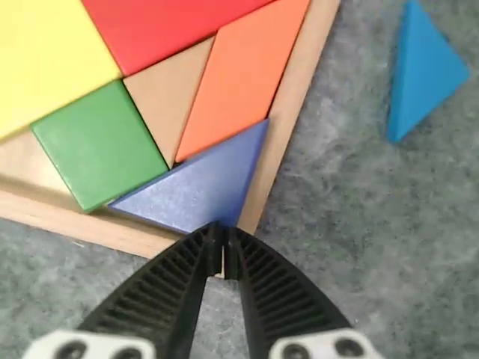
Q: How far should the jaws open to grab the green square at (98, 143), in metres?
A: 0.036
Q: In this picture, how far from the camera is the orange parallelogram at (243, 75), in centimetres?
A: 11.7
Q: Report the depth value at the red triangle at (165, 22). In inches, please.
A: 4.4
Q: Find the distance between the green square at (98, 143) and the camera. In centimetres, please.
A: 12.0
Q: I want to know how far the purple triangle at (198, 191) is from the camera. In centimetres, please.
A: 12.4
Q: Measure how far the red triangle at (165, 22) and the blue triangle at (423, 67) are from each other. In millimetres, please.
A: 89
